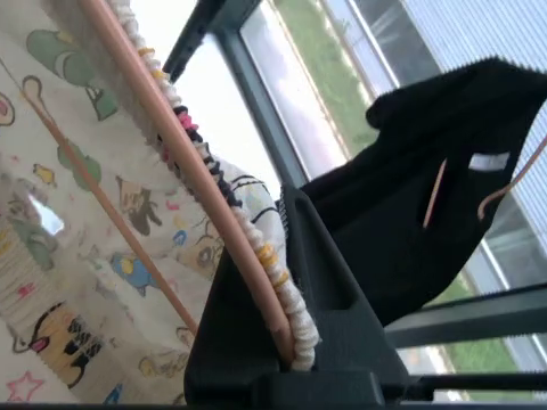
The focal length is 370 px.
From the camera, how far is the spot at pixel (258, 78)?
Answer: 1.67 meters from the camera.
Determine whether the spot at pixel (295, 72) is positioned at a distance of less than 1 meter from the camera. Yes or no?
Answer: No
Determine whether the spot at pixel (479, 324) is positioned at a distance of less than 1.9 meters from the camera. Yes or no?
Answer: Yes
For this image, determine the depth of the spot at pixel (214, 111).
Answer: Around 1.51 meters.
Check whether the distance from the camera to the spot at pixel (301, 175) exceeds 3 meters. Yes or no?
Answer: No
